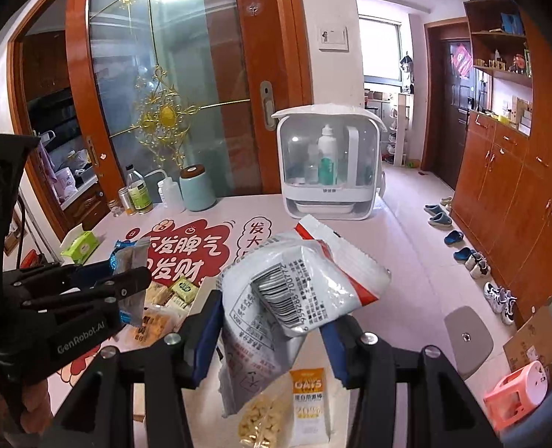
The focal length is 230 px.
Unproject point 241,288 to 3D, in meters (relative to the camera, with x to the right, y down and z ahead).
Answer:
(-0.016, 0.029, 0.100)

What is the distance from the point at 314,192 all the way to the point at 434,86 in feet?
9.541

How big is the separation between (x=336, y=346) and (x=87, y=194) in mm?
1919

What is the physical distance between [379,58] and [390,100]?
653mm

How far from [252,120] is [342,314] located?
2.255ft

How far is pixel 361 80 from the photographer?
1.719 ft

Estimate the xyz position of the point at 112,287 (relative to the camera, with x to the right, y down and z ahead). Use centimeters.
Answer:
(-10.2, 3.9, 11.1)

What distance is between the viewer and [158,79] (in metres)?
0.573

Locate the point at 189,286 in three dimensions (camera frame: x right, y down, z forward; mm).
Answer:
(-184, 132, 442)

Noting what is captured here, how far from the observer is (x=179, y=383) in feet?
0.188

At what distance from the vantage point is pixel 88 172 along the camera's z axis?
1317 millimetres

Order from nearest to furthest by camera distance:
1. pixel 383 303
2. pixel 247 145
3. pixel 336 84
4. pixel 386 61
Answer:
1. pixel 383 303
2. pixel 336 84
3. pixel 247 145
4. pixel 386 61

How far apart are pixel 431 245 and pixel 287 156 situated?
60.67 inches

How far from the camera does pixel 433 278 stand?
1.209m

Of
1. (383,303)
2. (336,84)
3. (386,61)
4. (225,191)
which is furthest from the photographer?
(386,61)

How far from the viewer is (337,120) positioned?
0.490 meters

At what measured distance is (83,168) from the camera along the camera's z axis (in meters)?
1.309

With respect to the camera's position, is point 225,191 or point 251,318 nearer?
point 251,318

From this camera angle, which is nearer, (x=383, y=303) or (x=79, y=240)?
(x=383, y=303)

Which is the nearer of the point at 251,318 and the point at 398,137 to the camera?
the point at 251,318

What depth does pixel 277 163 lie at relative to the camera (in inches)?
28.54

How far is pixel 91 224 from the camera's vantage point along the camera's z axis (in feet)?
4.384

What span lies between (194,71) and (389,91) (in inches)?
114.68
